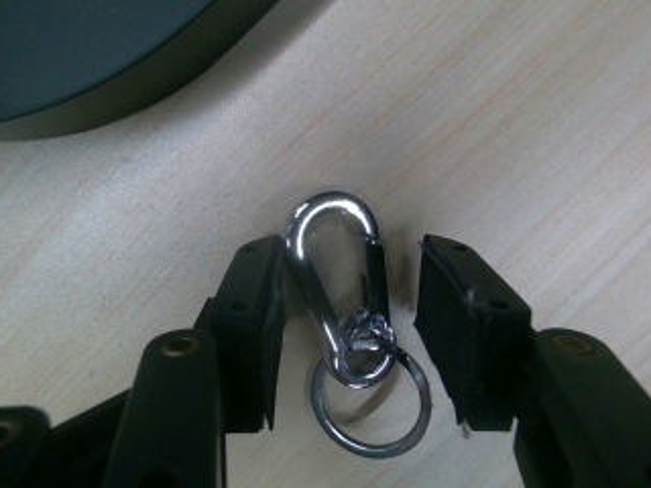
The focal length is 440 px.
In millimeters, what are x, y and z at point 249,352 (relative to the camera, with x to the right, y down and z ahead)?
(-12, 17, 67)

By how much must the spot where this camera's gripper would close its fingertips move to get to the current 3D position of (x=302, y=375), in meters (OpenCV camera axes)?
(-0.012, 0.027, 0.000)

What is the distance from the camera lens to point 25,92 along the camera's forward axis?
0.307 feet

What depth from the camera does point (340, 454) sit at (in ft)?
0.388

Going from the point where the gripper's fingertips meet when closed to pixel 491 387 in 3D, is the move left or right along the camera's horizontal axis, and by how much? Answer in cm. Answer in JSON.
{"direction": "right", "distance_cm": 2.1}

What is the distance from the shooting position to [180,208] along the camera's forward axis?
102 mm

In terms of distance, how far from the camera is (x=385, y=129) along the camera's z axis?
10.5 cm

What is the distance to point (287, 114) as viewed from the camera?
102mm

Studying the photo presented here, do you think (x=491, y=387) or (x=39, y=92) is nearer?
(x=491, y=387)

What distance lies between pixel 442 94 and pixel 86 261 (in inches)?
3.67

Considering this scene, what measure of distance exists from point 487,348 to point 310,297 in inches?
1.44

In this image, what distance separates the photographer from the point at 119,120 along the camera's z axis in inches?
3.84

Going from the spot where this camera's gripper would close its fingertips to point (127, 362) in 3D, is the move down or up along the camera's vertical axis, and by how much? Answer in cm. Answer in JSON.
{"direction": "down", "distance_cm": 2.3}

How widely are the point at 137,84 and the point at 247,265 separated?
3.9 centimetres

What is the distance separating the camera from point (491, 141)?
108mm

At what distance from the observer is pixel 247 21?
3.56 inches

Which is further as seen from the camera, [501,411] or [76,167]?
[76,167]

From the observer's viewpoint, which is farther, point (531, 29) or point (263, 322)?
point (531, 29)

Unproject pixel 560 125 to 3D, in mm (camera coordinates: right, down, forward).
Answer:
(57, -29, 109)

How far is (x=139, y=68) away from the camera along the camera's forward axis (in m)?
0.072

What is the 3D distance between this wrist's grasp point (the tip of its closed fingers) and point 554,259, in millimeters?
53

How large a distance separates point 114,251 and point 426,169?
0.253 feet

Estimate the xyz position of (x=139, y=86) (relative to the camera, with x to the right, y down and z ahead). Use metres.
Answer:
(-0.035, -0.029, 0.080)

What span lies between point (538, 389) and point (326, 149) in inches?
2.60

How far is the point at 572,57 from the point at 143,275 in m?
0.115
